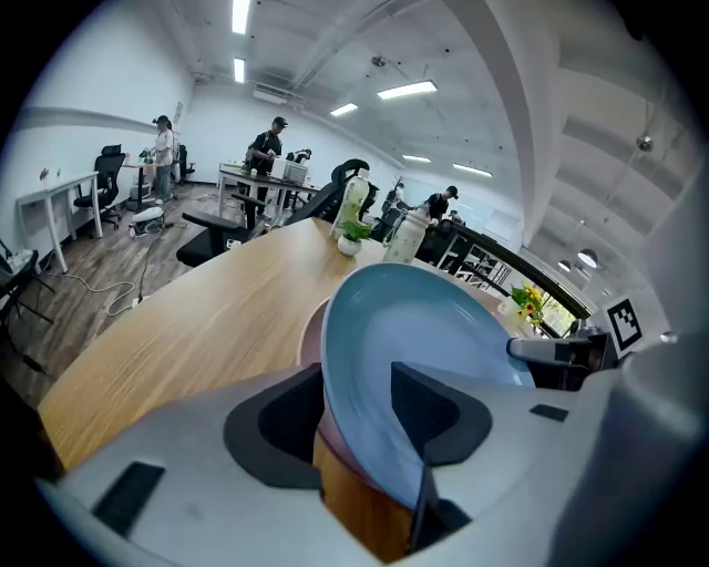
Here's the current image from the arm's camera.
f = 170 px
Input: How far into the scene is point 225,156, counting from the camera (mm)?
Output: 2902 mm or so.
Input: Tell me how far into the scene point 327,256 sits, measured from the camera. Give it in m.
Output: Looks like 0.370 m.
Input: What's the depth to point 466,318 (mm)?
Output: About 174 mm from the camera.
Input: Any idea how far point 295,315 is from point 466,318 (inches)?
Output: Approximately 8.1 in.
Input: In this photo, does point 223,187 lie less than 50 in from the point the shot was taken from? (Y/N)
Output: N
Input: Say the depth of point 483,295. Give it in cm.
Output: Looks like 65.7 cm.
